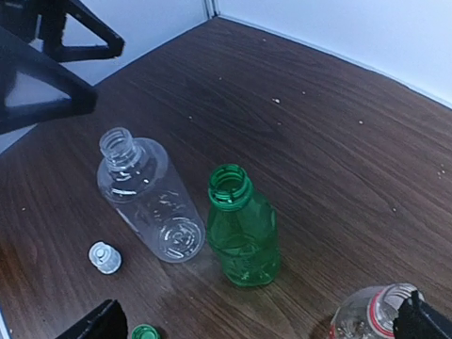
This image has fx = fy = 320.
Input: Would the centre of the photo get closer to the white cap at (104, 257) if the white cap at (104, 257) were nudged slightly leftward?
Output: no
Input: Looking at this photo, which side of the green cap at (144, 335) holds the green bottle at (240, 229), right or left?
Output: right
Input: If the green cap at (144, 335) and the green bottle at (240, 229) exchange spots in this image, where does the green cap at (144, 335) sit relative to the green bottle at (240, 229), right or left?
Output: right
